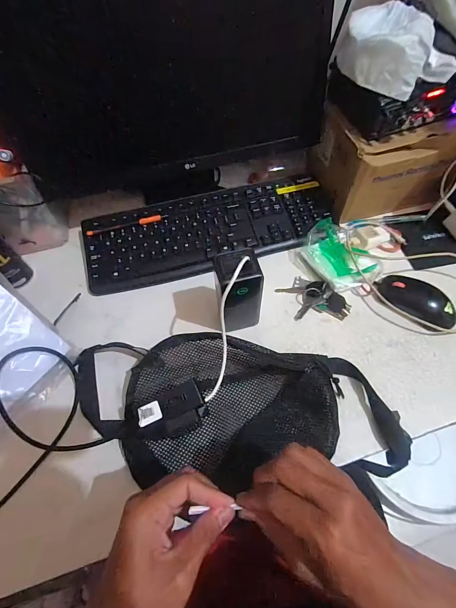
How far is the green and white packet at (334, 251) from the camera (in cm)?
49.0
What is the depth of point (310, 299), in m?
0.456
